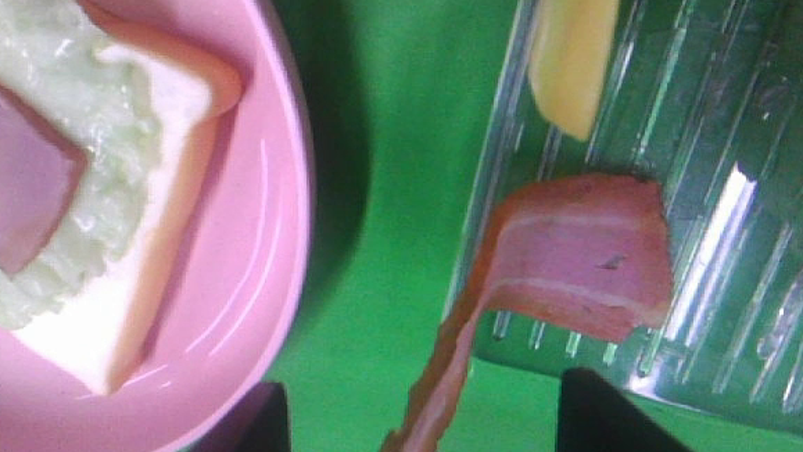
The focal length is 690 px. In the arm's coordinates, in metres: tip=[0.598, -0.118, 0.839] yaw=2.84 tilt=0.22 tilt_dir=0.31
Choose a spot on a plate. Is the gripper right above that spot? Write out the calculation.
Plate: at (38, 427)
Going straight down, the gripper lands at: (419, 398)
Offset right in the picture: about -0.131 m
Offset up in the picture: about -0.076 m
Picture right, in the arm's axes = (cos(yaw), sin(yaw)) = (cos(2.84), sin(2.84)) = (-0.955, 0.297)
Picture up, in the arm's axes = (-sin(yaw), cos(yaw)) = (-0.297, -0.955)
Move = offset right * picture right + offset up * picture up = -0.131 * (-0.955, 0.297) + (-0.076) * (-0.297, -0.955) = (0.148, 0.034) m
New position = tip + move = (0.598, -0.118) + (0.148, 0.034) = (0.746, -0.084) m
Distance to move = sqrt(0.148^2 + 0.034^2) = 0.152 m
Lined up (within 0.02 m)? 0.152 >= 0.02, so no
